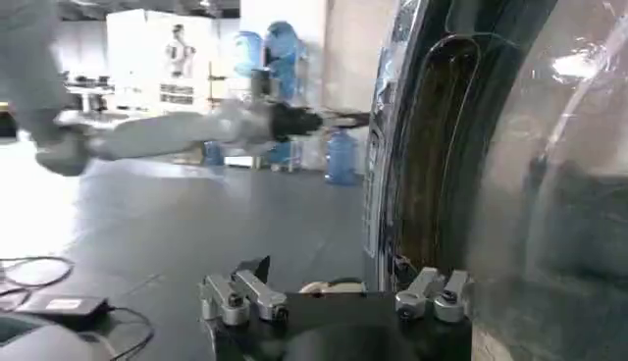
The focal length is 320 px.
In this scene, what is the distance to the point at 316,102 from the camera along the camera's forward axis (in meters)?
3.158

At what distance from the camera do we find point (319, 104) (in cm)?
315.8

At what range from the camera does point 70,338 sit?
19.98 inches
